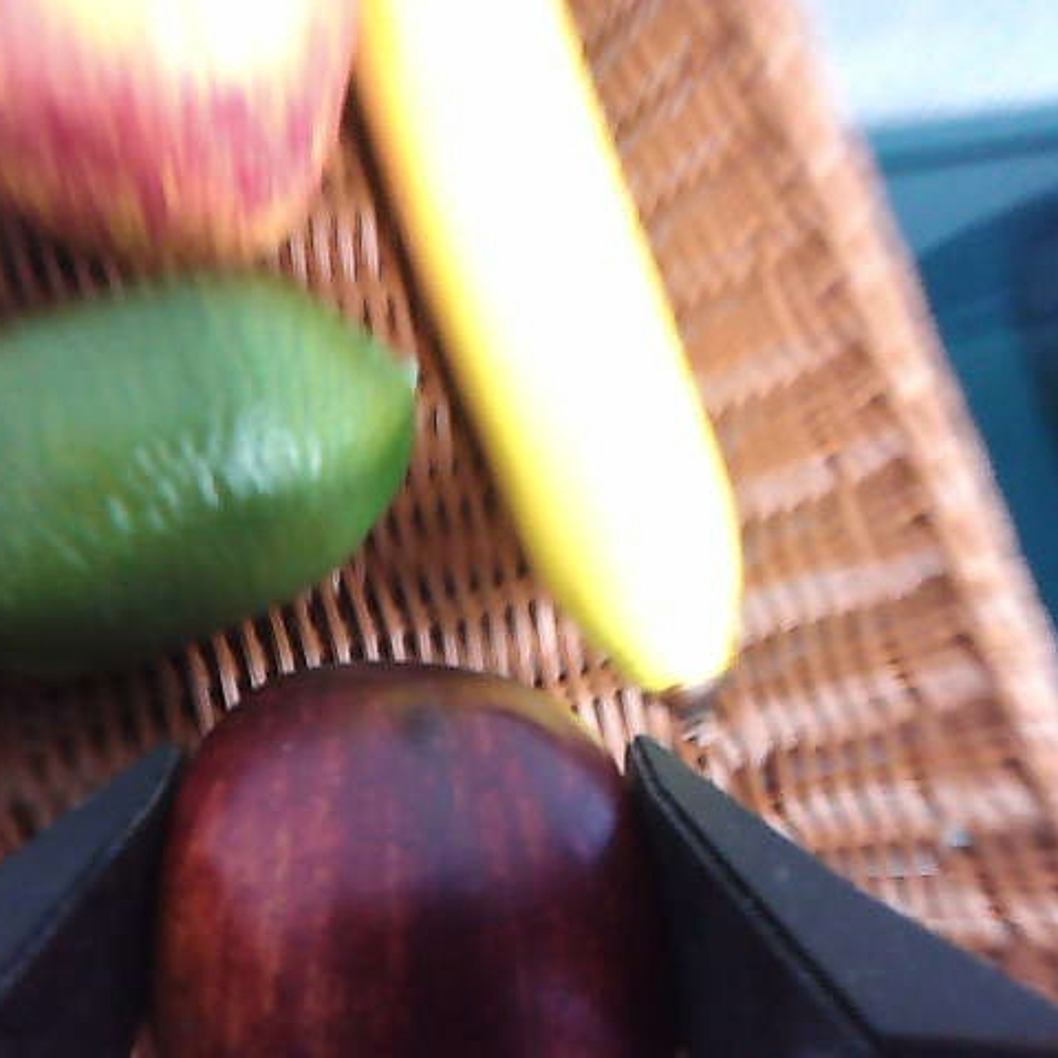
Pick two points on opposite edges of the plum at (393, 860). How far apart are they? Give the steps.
Physical size ≈ 4.9 cm
Edges: (166, 860), (646, 860)
Apparent size = 646 - 166 = 480 px
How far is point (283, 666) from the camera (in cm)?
18.7
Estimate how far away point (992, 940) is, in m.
0.166
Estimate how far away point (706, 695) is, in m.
0.168
